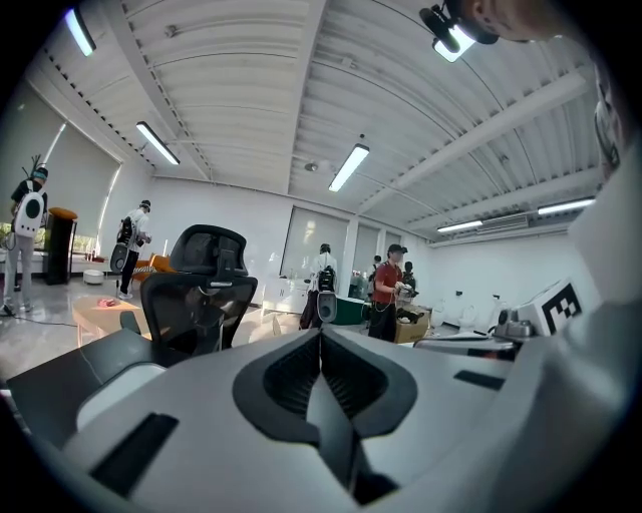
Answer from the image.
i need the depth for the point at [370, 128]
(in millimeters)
1494
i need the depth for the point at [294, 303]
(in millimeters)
2978
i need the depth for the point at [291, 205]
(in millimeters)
3561
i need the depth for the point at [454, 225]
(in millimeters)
2889
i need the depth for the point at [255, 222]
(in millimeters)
3274
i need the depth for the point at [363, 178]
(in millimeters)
2607
